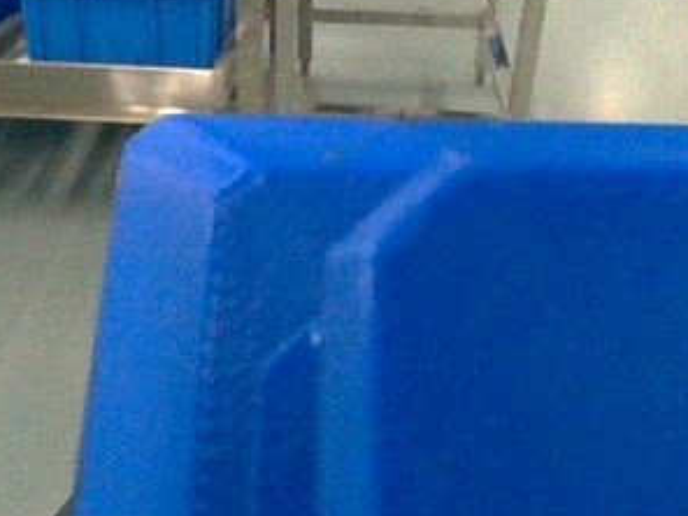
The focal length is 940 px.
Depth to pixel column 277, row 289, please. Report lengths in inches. Pixel column 277, row 289 lies at roughly 3.0 in from the camera.
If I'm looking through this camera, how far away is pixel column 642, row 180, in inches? Looking through the camera, pixel column 642, row 180 is about 2.5 in away.
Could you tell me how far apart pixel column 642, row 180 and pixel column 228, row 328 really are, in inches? The straight-line distance between pixel column 642, row 180 and pixel column 228, row 328 is 1.3 in.
